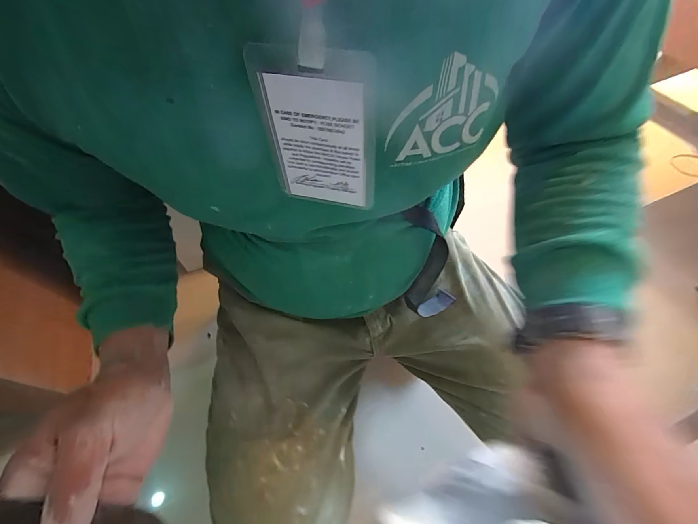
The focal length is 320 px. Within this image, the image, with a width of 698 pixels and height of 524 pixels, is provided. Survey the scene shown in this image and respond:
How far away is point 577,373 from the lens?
177 millimetres

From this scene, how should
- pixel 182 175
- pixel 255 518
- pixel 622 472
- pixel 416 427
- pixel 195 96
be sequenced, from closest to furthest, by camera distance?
pixel 622 472, pixel 195 96, pixel 182 175, pixel 255 518, pixel 416 427

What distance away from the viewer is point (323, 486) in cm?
35.2

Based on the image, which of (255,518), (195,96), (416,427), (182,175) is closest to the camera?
(195,96)

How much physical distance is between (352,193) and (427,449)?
0.589 meters

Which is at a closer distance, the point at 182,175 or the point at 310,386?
the point at 182,175

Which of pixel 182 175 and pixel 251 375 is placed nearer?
pixel 182 175

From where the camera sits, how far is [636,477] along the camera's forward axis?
0.139 meters

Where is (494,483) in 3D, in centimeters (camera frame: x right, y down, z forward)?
(7.5, 11.4, 16.2)

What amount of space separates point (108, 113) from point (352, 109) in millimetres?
138

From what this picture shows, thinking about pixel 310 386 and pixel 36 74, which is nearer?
pixel 36 74

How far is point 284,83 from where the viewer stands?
16.8 cm

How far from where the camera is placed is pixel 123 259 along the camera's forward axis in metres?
0.309

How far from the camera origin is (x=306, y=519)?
33.8 centimetres

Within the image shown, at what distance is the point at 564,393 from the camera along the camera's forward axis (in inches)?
6.97

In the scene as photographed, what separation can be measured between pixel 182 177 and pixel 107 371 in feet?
0.524

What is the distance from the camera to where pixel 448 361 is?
1.419 feet

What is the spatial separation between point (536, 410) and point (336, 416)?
0.258m

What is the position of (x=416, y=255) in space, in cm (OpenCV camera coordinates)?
(7.4, -0.8, 34.3)

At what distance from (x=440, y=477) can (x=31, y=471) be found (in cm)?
59.1

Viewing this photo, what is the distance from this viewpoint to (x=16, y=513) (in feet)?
0.558

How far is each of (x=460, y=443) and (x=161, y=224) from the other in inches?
24.38

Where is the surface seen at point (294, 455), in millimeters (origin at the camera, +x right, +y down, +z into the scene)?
(-60, 213, 349)
